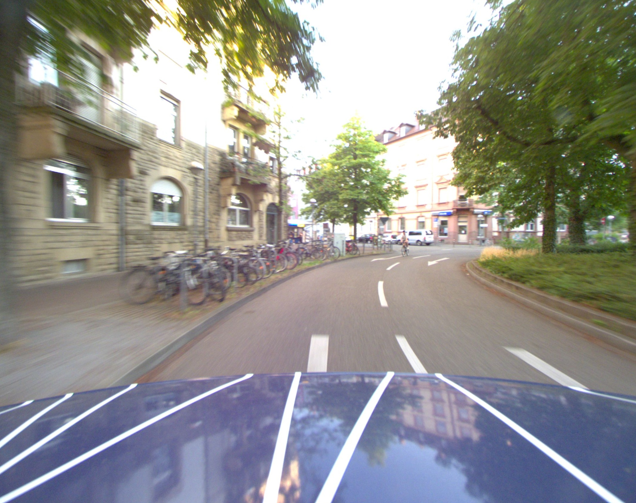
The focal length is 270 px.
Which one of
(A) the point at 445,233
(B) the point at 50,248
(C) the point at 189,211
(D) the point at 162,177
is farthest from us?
(A) the point at 445,233

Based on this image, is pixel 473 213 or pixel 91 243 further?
pixel 473 213

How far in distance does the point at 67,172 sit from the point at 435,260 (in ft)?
56.1

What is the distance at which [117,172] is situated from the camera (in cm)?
836

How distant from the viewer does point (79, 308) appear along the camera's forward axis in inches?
209

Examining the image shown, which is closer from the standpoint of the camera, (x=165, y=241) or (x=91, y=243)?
(x=91, y=243)

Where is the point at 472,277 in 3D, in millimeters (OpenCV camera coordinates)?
(5735, 935, 10789)

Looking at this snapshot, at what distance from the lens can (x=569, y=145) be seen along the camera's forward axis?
8202mm

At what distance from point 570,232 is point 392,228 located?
84.9 ft

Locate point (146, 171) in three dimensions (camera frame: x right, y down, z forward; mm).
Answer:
(-6527, -3007, 9741)

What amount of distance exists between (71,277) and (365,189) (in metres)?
18.6

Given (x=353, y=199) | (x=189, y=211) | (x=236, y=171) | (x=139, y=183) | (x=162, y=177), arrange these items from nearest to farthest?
(x=139, y=183) < (x=162, y=177) < (x=189, y=211) < (x=236, y=171) < (x=353, y=199)

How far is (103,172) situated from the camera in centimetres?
833

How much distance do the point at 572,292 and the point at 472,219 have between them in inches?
1284

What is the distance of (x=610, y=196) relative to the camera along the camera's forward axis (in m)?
11.0

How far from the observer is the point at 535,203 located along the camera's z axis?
1502 cm

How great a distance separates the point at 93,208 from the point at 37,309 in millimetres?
4257

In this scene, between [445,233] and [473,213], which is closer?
[473,213]

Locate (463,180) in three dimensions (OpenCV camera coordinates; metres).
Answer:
(7.38, -3.66, 14.40)

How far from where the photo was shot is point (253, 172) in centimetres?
1532

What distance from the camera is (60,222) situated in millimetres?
7801

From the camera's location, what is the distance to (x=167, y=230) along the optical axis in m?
10.7

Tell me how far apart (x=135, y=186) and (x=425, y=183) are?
37.3 m
